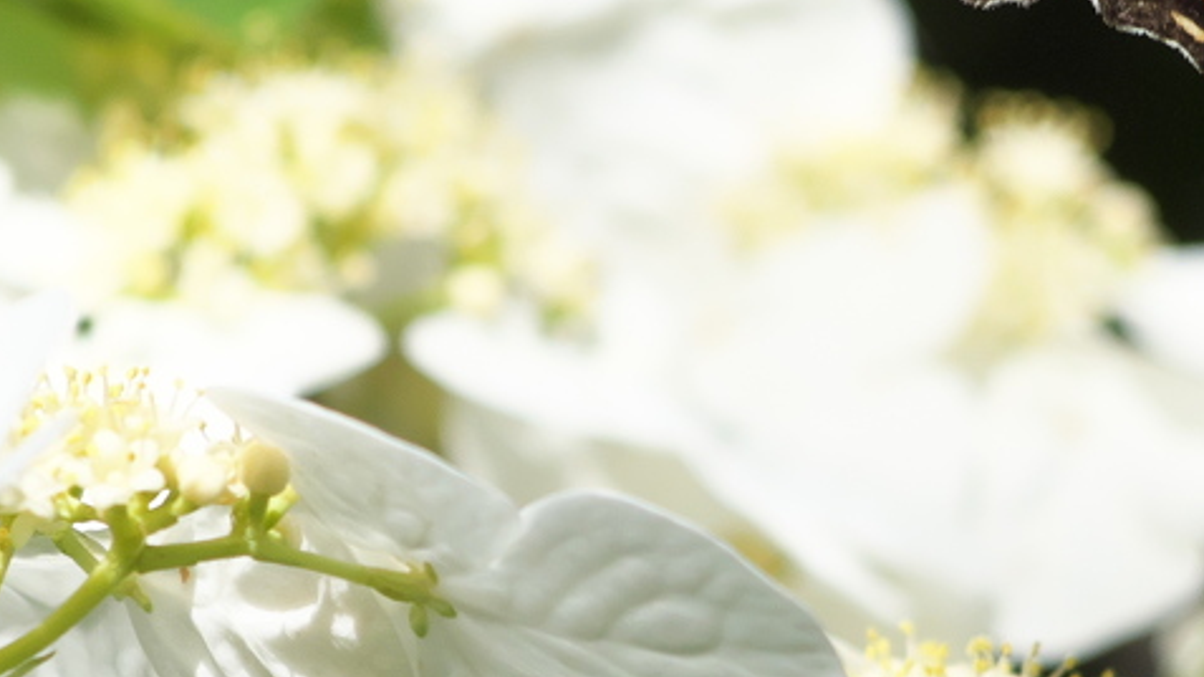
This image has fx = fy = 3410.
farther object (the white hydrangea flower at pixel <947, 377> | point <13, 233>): the white hydrangea flower at pixel <947, 377>
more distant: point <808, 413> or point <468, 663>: point <808, 413>
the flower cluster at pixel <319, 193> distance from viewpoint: 8.9 inches
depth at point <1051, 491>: 10.1 inches
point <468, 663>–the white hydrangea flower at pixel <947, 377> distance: 4.1 inches
